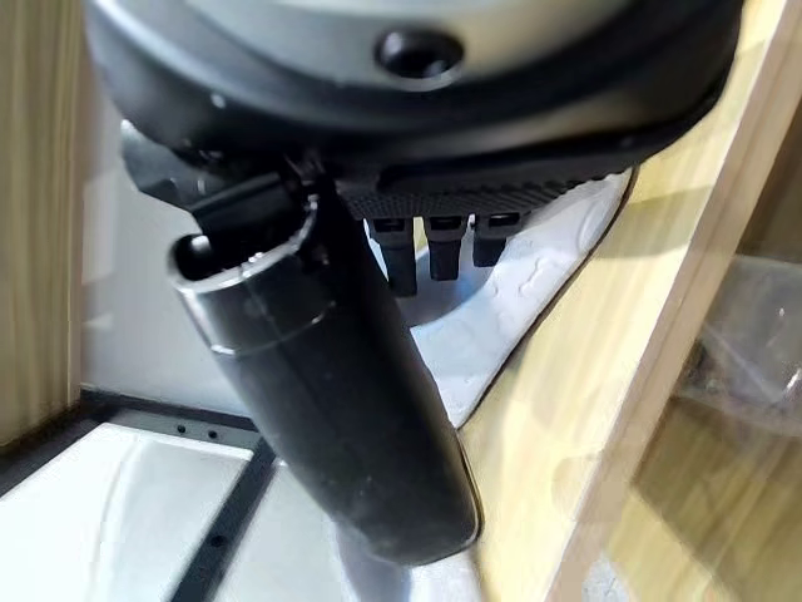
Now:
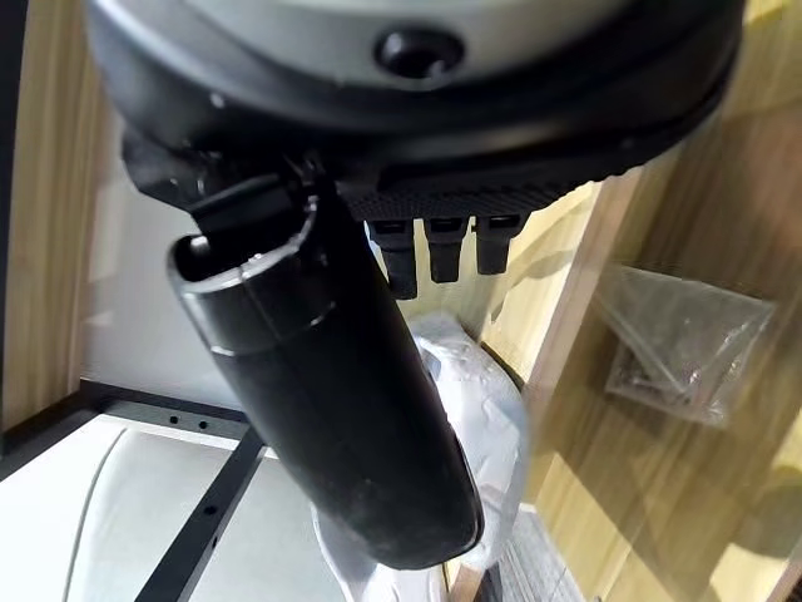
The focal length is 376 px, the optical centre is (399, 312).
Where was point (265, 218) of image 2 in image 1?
on the gripper
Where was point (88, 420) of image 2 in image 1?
[90, 430]
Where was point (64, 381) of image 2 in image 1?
[62, 392]
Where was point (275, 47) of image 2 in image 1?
on the gripper
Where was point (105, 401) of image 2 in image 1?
[108, 410]
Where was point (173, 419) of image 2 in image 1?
[180, 428]
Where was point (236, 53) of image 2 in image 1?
on the gripper
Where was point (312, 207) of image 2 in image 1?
on the gripper
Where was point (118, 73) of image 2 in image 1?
on the gripper
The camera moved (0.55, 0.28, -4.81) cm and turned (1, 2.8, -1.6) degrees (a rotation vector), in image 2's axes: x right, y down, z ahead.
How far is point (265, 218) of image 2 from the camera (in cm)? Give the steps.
In image 1: it moves with the camera, so can't triangulate
Depth ≈ 6.2 cm
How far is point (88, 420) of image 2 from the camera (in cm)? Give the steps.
In image 1: (90, 430)
Lens distortion: small
With the camera's turn undone = (90, 430) rotated by (-1, -2.8, 1.6) degrees = (53, 433)
Disparity in x = 53 - 88 = -35 px
Pixels from centre = 53 - 399 = -346 px
Depth = (focal length · move right - pixels from centre · move ahead) / disparity = (376 · 0.55 - (-346) · (-4.81)) / (-35) = (206.8 - 1664.26) / (-35) = -1457.46 / (-35) = 41.6 cm
